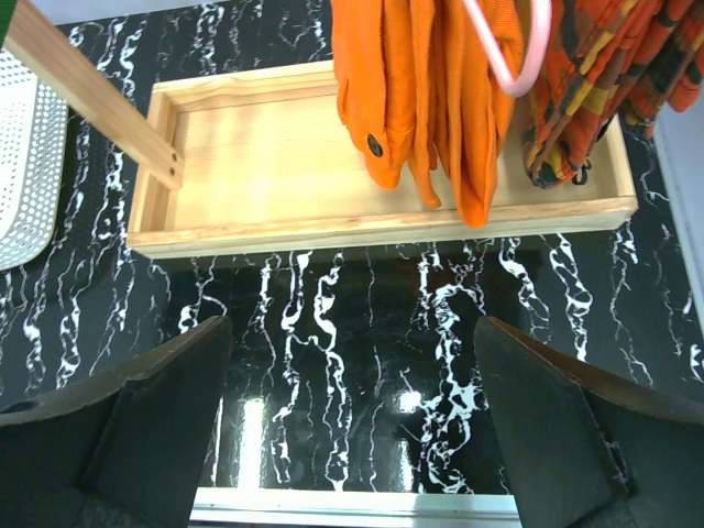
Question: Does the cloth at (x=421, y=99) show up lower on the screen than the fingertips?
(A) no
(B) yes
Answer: A

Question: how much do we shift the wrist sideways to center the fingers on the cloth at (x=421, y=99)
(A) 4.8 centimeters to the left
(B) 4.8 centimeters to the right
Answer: B

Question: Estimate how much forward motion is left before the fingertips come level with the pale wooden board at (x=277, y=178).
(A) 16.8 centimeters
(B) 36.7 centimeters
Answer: B

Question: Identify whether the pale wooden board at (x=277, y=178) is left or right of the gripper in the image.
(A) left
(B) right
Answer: A

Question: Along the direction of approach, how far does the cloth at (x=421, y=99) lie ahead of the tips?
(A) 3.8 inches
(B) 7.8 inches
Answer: B

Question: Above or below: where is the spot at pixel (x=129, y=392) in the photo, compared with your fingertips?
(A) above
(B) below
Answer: B

